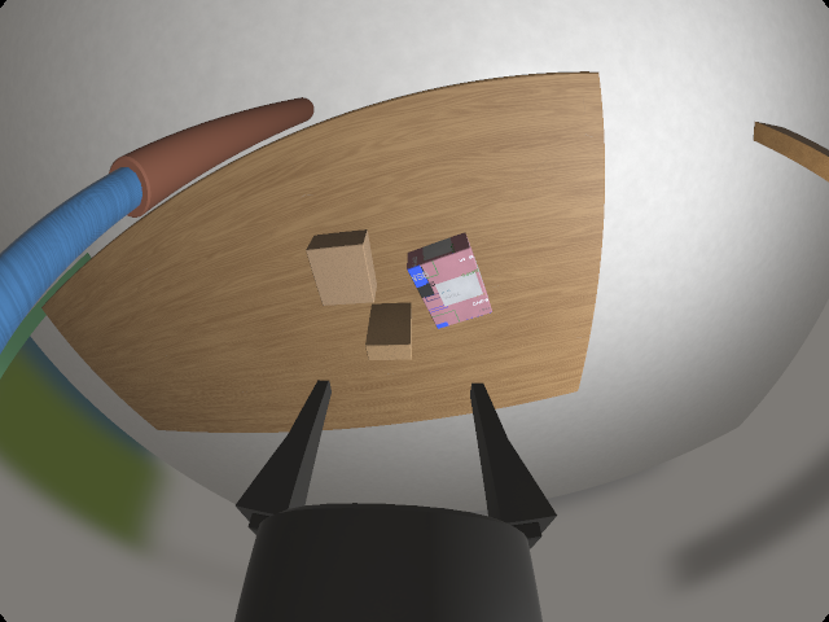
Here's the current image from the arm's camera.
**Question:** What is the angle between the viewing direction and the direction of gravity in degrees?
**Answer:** 40

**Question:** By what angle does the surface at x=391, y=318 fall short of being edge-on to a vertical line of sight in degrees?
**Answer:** 0

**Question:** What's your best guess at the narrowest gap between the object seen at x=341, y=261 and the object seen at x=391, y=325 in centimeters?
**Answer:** 3

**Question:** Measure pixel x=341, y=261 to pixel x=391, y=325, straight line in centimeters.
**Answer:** 10

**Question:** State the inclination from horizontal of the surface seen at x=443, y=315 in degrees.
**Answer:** 0

